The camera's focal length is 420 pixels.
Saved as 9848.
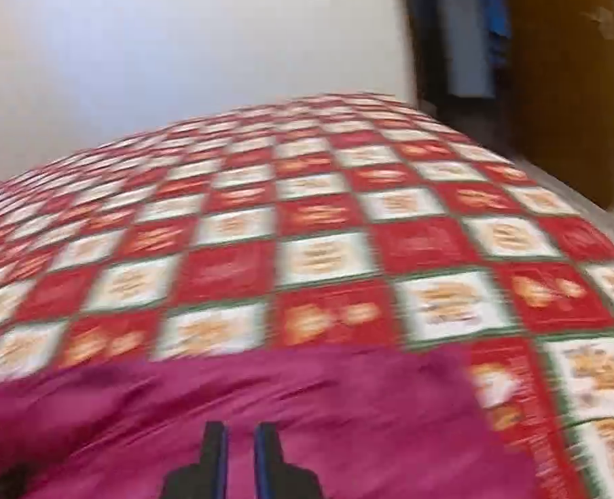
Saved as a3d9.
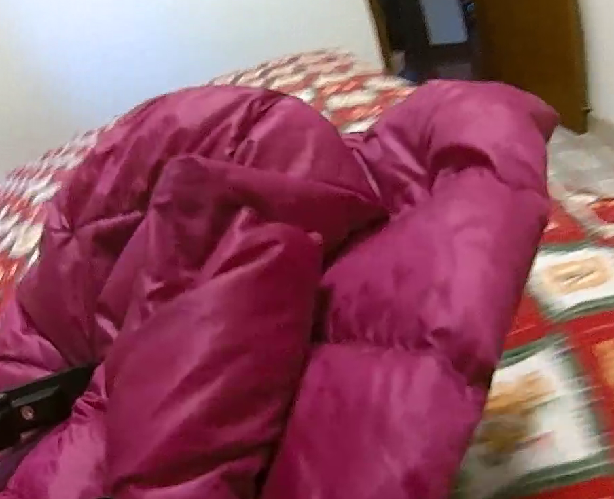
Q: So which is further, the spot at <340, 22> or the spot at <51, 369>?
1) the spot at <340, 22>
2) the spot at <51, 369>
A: 1
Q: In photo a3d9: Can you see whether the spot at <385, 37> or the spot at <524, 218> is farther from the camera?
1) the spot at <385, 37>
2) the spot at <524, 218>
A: 1
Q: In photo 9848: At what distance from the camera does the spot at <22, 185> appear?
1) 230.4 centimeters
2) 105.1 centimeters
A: 2
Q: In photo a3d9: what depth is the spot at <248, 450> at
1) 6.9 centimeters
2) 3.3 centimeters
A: 1
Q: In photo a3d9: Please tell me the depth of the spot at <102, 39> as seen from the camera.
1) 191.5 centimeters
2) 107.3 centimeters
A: 1
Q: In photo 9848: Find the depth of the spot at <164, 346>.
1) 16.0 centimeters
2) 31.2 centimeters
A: 2
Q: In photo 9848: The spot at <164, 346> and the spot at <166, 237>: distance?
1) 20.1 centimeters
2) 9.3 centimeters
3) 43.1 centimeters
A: 1
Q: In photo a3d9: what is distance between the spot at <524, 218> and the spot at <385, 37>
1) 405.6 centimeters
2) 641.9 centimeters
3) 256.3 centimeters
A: 3
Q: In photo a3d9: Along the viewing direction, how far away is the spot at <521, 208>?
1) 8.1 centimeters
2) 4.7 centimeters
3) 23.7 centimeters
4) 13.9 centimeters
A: 1
